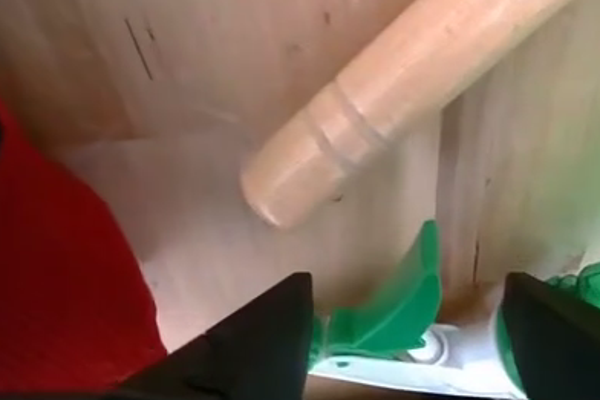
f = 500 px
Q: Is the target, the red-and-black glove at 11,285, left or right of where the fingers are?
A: left
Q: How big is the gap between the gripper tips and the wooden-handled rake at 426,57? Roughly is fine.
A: approx. 5 centimetres
